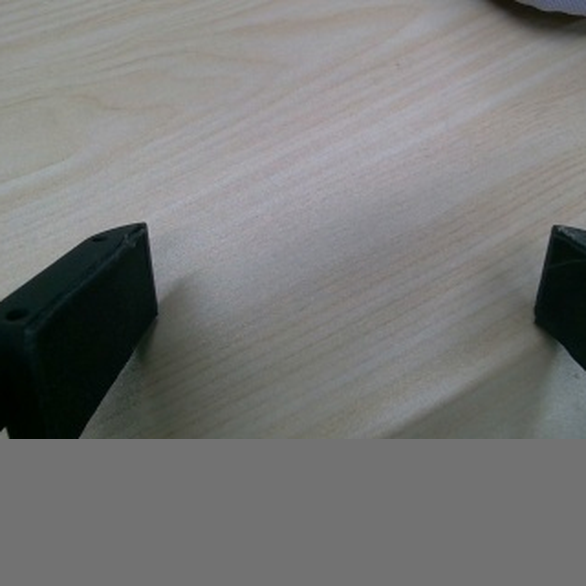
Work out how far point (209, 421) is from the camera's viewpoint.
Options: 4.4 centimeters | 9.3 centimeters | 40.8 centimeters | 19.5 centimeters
9.3 centimeters
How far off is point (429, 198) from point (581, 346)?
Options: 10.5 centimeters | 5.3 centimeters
5.3 centimeters
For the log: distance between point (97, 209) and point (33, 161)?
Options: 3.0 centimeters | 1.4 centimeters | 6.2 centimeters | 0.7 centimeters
3.0 centimeters
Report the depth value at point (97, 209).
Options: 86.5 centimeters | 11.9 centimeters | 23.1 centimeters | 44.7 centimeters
11.9 centimeters
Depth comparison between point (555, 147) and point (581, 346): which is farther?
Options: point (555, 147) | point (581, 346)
point (555, 147)
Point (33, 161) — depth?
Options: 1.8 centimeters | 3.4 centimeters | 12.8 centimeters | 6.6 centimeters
12.8 centimeters
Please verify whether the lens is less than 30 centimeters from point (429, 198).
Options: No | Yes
Yes
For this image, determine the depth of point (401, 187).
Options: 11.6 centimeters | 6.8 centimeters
11.6 centimeters
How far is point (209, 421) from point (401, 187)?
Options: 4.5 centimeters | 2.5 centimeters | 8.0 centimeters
8.0 centimeters
